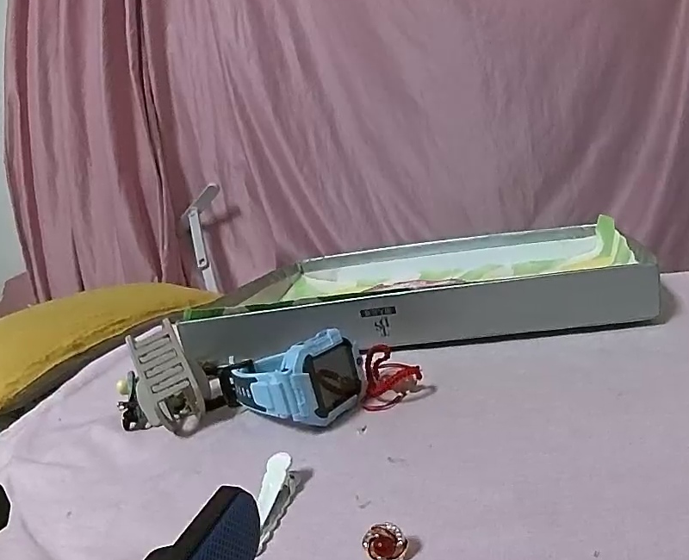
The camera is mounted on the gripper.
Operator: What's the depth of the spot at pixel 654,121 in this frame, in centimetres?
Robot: About 110.5 cm from the camera.
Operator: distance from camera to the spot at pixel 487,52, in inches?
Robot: Estimated at 48.0 in.
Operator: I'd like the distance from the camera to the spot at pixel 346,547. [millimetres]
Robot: Roughly 169 mm from the viewpoint.
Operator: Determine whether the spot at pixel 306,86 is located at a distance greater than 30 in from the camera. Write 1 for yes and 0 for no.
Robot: 1
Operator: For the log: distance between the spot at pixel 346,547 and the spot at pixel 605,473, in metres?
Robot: Just about 0.100 m.
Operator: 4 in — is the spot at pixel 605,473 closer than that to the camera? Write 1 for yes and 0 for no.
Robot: 0
